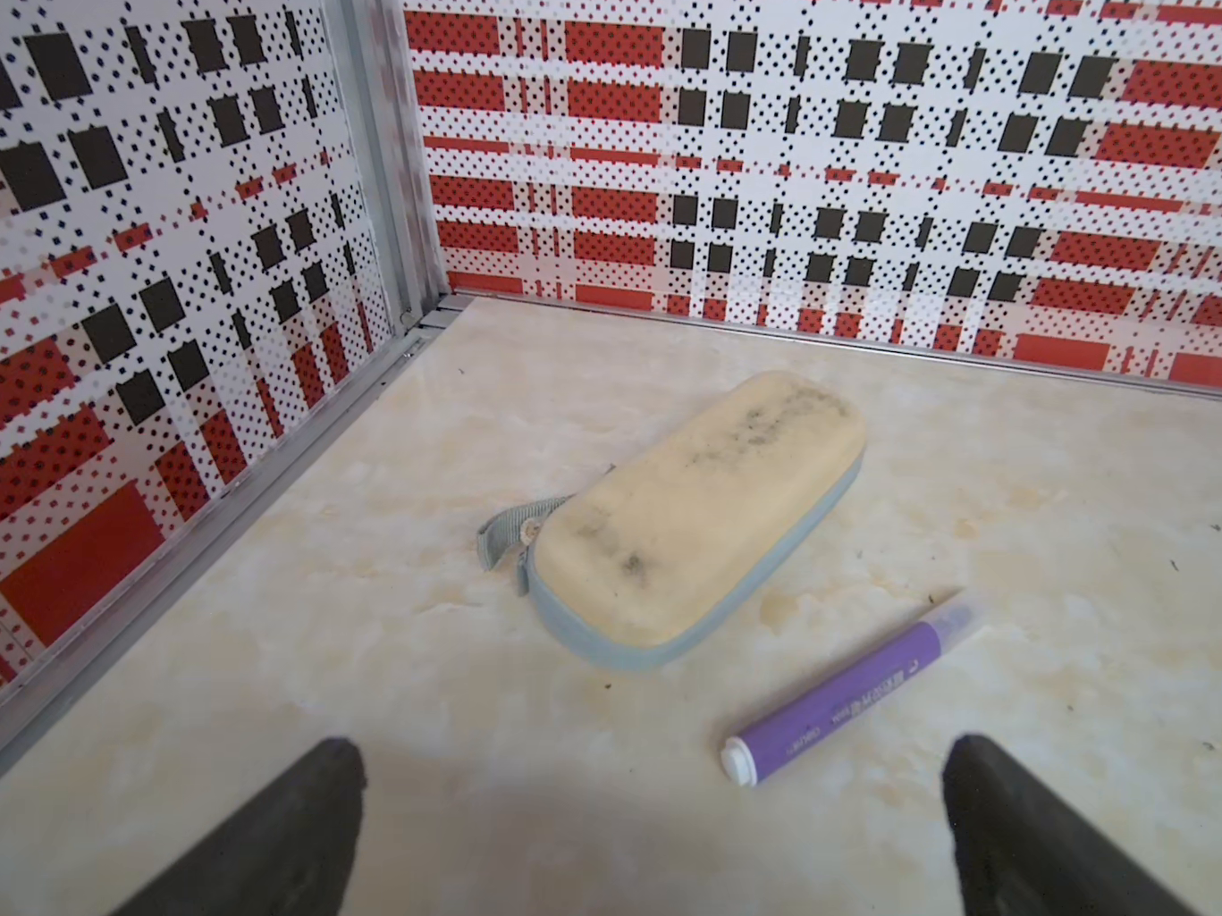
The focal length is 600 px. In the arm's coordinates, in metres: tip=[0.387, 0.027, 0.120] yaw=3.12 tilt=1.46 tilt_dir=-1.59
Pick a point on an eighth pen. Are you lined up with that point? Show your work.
Eighth pen: at (852, 696)
Going straight down, the gripper lands: below the picture
Gap right in the picture ≈ 0.075 m
Gap up in the picture ≈ 0.082 m
Picture right, in the arm's axes = (cos(yaw), sin(yaw)) = (cos(3.12), sin(3.12)) = (-1.000, 0.022)
Picture up, in the arm's axes = (-sin(yaw), cos(yaw)) = (-0.022, -1.000)
Move = gap right × picture right + gap up × picture up = 0.075 × (-1.000, 0.022) + 0.082 × (-0.022, -1.000) = (-0.077, -0.080) m
Target = tip + move = (0.387, 0.027) + (-0.077, -0.080) = (0.310, -0.053) m
Distance to move = √((-0.077)² + (-0.080)²) = 0.111 m
Lined up (within 0.02 m)? 0.111 ≥ 0.02, so no
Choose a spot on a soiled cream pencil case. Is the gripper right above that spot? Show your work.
Soiled cream pencil case: at (696, 510)
Going straight down, the gripper lands: below the picture
Gap right in the picture ≈ 0.019 m
Gap up in the picture ≈ 0.130 m
Picture right, in the arm's axes = (cos(yaw), sin(yaw)) = (cos(3.12), sin(3.12)) = (-1.000, 0.022)
Picture up, in the arm's axes = (-sin(yaw), cos(yaw)) = (-0.022, -1.000)
Move = gap right × picture right + gap up × picture up = 0.019 × (-1.000, 0.022) + 0.130 × (-0.022, -1.000) = (-0.022, -0.130) m
Target = tip + move = (0.387, 0.027) + (-0.022, -0.130) = (0.365, -0.103) m
Distance to move = √((-0.022)² + (-0.130)²) = 0.132 m
Lined up (within 0.02 m)? 0.132 ≥ 0.02, so no
